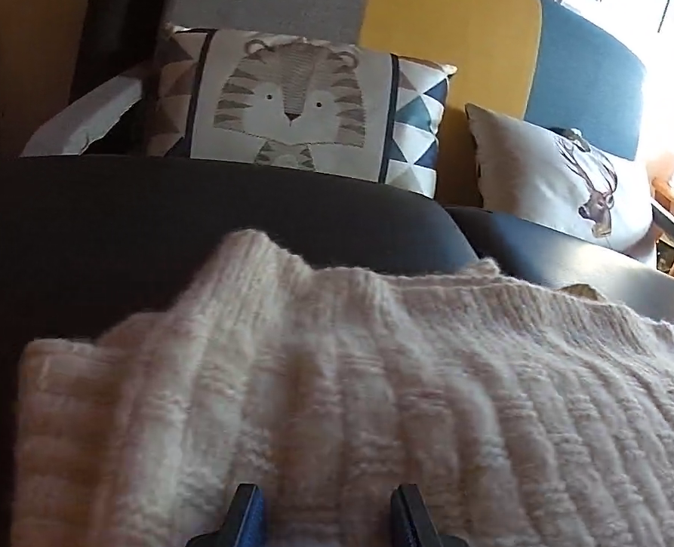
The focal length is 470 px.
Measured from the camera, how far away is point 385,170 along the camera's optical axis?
776 mm

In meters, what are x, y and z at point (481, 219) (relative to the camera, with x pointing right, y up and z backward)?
(0.134, 0.054, -0.417)

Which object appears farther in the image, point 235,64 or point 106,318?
point 235,64

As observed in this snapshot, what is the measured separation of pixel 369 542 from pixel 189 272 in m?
0.191

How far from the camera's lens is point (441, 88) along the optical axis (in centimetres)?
80.7

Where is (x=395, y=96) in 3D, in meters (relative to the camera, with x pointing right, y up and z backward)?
(0.099, 0.311, -0.763)

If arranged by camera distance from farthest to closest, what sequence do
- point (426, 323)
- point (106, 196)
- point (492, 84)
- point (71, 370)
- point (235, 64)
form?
point (492, 84), point (235, 64), point (106, 196), point (426, 323), point (71, 370)

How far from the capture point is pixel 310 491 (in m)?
0.110

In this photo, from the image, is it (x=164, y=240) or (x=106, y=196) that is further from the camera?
(x=106, y=196)

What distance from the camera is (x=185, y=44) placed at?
2.317 feet

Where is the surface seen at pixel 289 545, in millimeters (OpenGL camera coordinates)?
(-12, -65, -97)

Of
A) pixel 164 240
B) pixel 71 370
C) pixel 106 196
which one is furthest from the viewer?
pixel 106 196

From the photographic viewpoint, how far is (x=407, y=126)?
77.5cm

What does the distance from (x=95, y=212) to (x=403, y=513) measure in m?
0.287

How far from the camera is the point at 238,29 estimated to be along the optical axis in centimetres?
78.1

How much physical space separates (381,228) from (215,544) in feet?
0.949

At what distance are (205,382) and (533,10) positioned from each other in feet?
3.507

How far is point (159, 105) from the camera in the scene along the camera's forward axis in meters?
0.720

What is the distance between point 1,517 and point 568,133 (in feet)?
3.603

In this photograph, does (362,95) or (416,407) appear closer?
(416,407)

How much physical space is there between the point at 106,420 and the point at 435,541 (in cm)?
9.6

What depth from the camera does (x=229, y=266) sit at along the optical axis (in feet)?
0.623

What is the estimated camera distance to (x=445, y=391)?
14.4 cm
